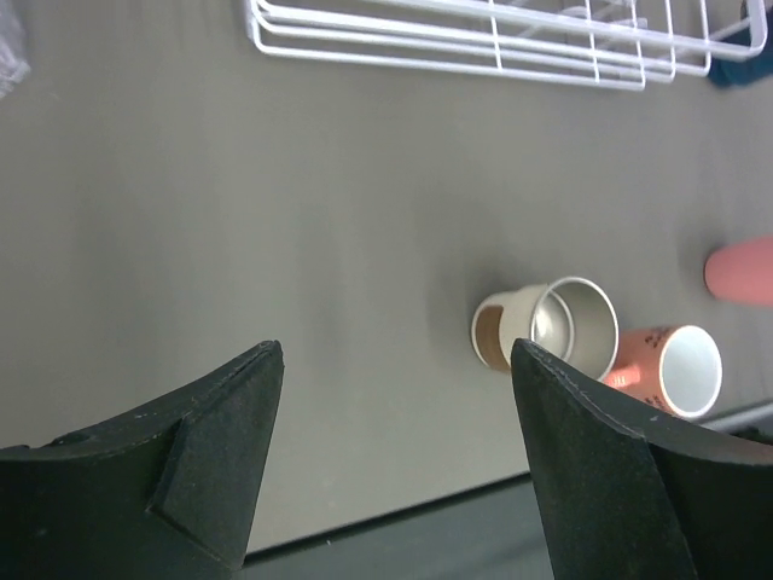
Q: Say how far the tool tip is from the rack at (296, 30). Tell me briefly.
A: Something like 11.0in.
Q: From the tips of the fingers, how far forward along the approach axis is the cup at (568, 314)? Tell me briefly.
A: 5.2in along the approach axis.
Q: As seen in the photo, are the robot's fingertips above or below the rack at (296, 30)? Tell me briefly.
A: The robot's fingertips appear below the rack at (296, 30) in the photo.
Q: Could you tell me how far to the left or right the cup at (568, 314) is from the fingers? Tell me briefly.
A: Maybe 5.0in right.
